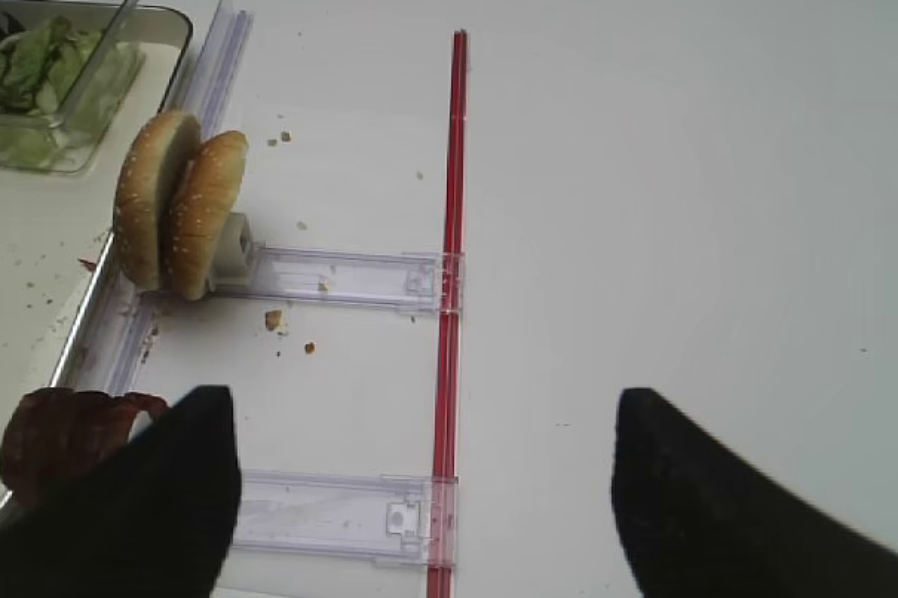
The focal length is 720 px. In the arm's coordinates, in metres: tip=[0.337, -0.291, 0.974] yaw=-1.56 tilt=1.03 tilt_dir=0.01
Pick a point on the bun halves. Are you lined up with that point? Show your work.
Bun halves: pixel (178, 214)
Spot straight below the gripper: below the image
Offset right in the image ≈ -0.112 m
Offset up in the image ≈ 0.170 m
Image right, in the arm's axes = (cos(yaw), sin(yaw)) = (cos(-1.56), sin(-1.56)) = (0.011, -1.000)
Image up, in the arm's axes = (-sin(yaw), cos(yaw)) = (1.000, 0.011)
Move = offset right · image right + offset up · image up = -0.112 · (0.011, -1.000) + 0.170 · (1.000, 0.011) = (0.169, 0.114) m
Goal = tip + move = (0.337, -0.291) + (0.169, 0.114) = (0.506, -0.177) m
Distance to move = √(0.169² + 0.114²) = 0.204 m
Lined up (within 0.02 m)? 0.204 ≥ 0.02, so no
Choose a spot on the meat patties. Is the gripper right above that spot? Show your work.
Meat patties: pixel (60, 441)
Spot straight below the gripper: below the image
Offset right in the image ≈ -0.137 m
Offset up in the image ≈ 0.064 m
Image right, in the arm's axes = (cos(yaw), sin(yaw)) = (cos(-1.56), sin(-1.56)) = (0.011, -1.000)
Image up, in the arm's axes = (-sin(yaw), cos(yaw)) = (1.000, 0.011)
Move = offset right · image right + offset up · image up = -0.137 · (0.011, -1.000) + 0.064 · (1.000, 0.011) = (0.062, 0.138) m
Goal = tip + move = (0.337, -0.291) + (0.062, 0.138) = (0.399, -0.153) m
Distance to move = √(0.062² + 0.138²) = 0.151 m
Lined up (within 0.02 m)? 0.151 ≥ 0.02, so no
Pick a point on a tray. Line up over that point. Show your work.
Tray: pixel (8, 356)
Spot straight below the gripper: below the image
Offset right in the image ≈ -0.208 m
Offset up in the image ≈ 0.132 m
Image right, in the arm's axes = (cos(yaw), sin(yaw)) = (cos(-1.56), sin(-1.56)) = (0.011, -1.000)
Image up, in the arm's axes = (-sin(yaw), cos(yaw)) = (1.000, 0.011)
Move = offset right · image right + offset up · image up = -0.208 · (0.011, -1.000) + 0.132 · (1.000, 0.011) = (0.130, 0.209) m
Goal = tip + move = (0.337, -0.291) + (0.130, 0.209) = (0.467, -0.082) m
Distance to move = √(0.130² + 0.209²) = 0.246 m
Lined up before the move (within 0.02 m)? 0.246 ≥ 0.02, so no
